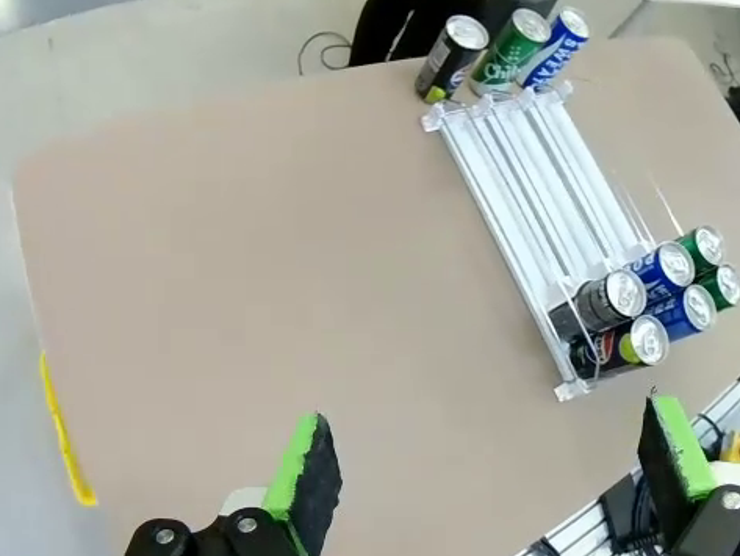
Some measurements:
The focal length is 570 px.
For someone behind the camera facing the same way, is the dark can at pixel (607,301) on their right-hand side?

yes

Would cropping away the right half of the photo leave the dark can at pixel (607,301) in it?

no

